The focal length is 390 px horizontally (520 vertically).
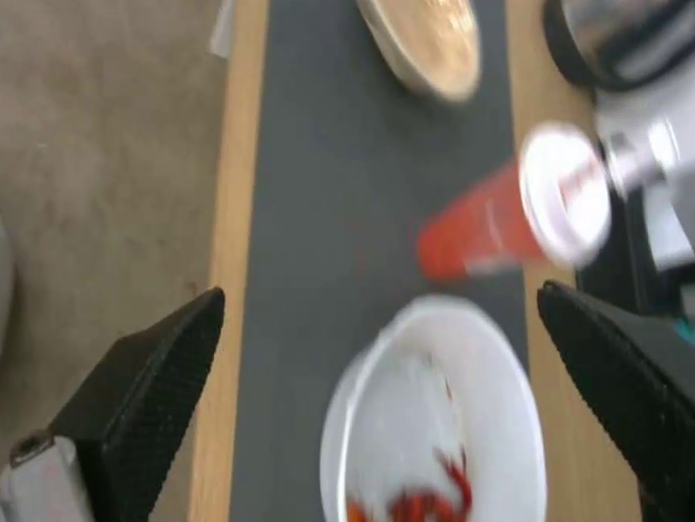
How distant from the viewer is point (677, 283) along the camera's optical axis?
58.9 centimetres

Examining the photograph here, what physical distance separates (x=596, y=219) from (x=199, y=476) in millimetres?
369

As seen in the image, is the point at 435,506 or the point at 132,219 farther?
the point at 132,219

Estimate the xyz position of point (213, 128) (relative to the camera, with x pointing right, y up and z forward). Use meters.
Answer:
(-0.421, 0.314, 1.210)

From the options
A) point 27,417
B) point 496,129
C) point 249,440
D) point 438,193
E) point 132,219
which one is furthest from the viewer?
point 132,219

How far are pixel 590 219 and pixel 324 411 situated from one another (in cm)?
27.2

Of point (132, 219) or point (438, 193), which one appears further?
point (132, 219)

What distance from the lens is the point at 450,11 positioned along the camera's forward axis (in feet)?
1.606

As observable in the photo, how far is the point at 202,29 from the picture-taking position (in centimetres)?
123.6

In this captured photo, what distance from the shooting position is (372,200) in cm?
45.6

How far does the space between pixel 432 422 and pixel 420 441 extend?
23 mm

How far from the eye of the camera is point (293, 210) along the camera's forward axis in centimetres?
40.8

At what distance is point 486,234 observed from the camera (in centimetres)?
36.0

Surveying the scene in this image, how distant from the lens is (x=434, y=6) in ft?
1.626

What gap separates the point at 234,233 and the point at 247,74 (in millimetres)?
132

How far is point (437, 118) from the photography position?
0.529m

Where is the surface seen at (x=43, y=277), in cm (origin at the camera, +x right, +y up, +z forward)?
(-75.1, -3.0, 94.9)

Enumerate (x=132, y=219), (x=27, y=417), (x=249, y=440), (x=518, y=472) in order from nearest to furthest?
(x=249, y=440) → (x=518, y=472) → (x=27, y=417) → (x=132, y=219)

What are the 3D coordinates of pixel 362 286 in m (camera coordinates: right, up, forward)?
(0.017, -0.021, 0.433)

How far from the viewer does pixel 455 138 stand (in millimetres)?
539

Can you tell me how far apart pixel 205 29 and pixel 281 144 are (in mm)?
1032

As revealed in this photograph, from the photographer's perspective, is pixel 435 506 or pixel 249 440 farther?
pixel 435 506

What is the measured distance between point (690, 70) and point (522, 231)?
54.0cm
